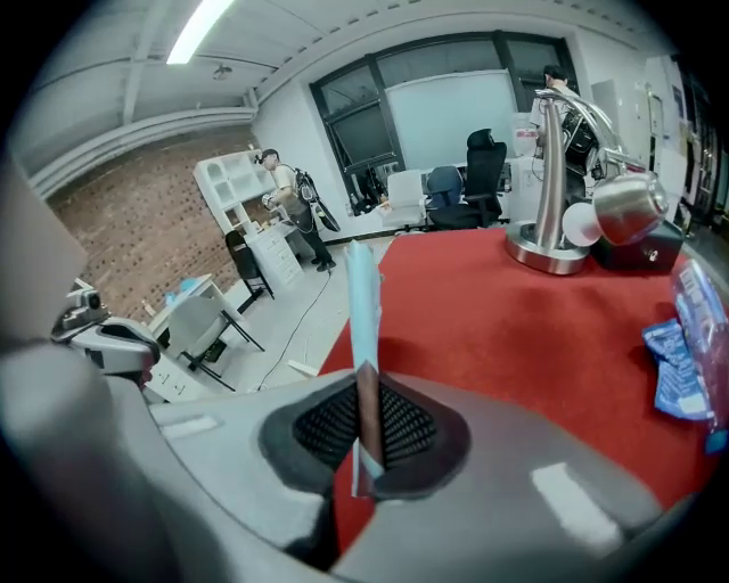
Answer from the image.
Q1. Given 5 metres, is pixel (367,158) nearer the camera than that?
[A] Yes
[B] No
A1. [A]

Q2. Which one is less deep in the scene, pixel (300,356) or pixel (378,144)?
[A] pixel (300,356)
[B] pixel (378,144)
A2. [A]

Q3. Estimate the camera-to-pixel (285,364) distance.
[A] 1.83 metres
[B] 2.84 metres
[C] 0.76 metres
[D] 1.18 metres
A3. [D]

